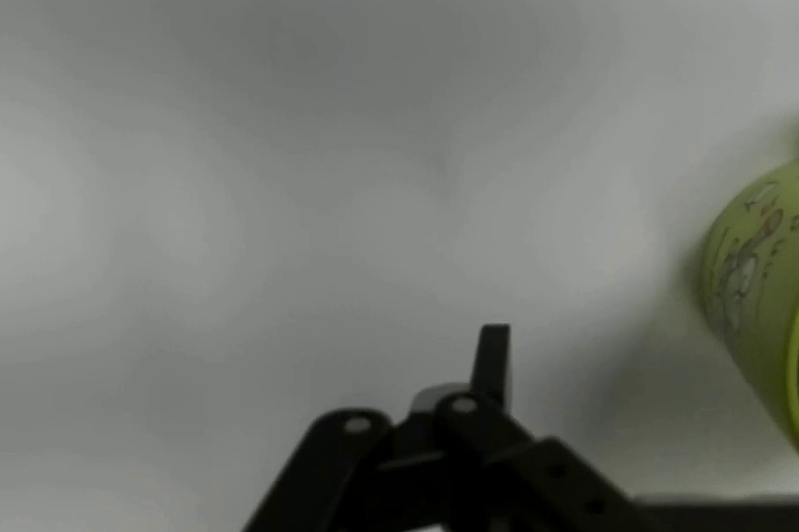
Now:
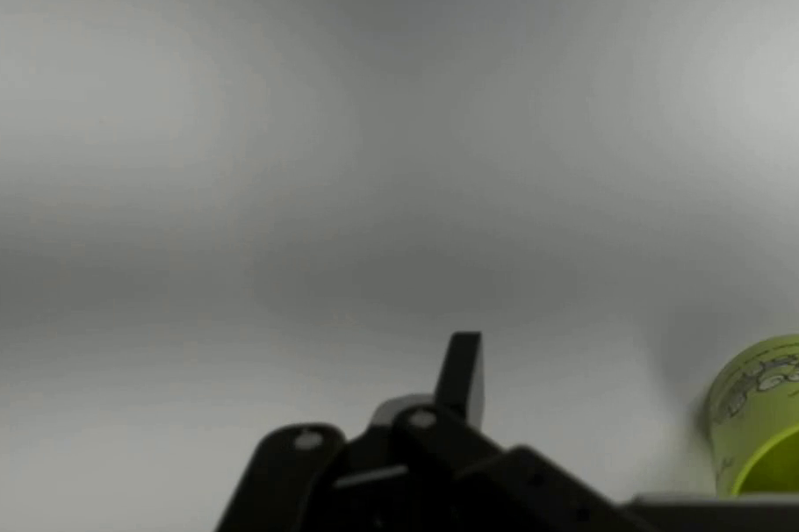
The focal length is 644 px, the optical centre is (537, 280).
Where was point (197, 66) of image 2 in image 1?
[104, 186]
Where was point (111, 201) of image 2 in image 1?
out of view
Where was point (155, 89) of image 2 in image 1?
[37, 209]
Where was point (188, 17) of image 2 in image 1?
[94, 118]
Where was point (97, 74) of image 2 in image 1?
out of view
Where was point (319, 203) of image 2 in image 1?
[268, 382]
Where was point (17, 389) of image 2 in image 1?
out of view
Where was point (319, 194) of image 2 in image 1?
[269, 371]
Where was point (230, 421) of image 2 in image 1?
out of view
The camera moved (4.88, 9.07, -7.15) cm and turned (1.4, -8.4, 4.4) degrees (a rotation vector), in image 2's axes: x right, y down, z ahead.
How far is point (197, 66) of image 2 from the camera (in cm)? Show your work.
Match in image 1: (104, 186)
Lens distortion: small
With the camera's turn undone = (104, 186) rotated by (-1.4, 8.4, -4.4) degrees = (226, 236)
Disparity in y = 236 - 66 = 170 px
Pixels from centre = 236 - 280 = -44 px
Depth = (focal length * move down - pixels from centre * move ahead) / disparity = (644 * 9.07 - (-44) * (-7.15)) / 170 = (5841.08 - 314.6) / 170 = 5526.48 / 170 = 32.5 cm
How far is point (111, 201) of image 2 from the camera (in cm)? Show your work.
Match in image 1: out of view, so can't triangulate
Estimated depth ≈ 34.9 cm
